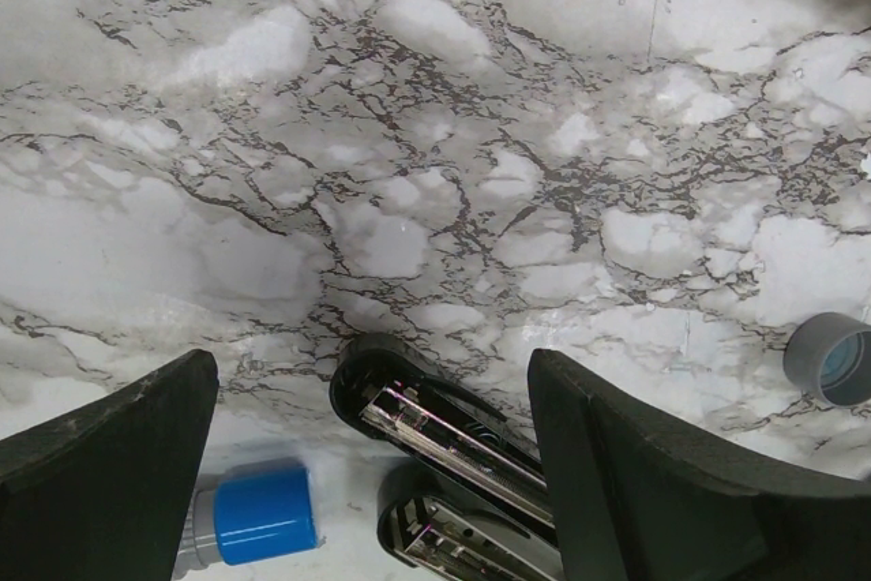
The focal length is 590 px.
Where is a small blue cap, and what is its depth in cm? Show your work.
Position in the image: (263, 513)
Opposite edges: (215, 525), (311, 506)
Span in pixels = √((311 − 215)² + (525 − 506)²) = 98 px
Physical span ≈ 3.1 cm
Depth = focal length × physical span ÷ span in pixels = 590 × 3.1 ÷ 98 = 18.7 cm
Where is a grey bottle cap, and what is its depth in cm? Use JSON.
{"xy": [841, 352], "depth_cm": 22.6}
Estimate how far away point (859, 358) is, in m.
0.223
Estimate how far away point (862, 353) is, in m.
0.222
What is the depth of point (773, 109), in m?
0.197
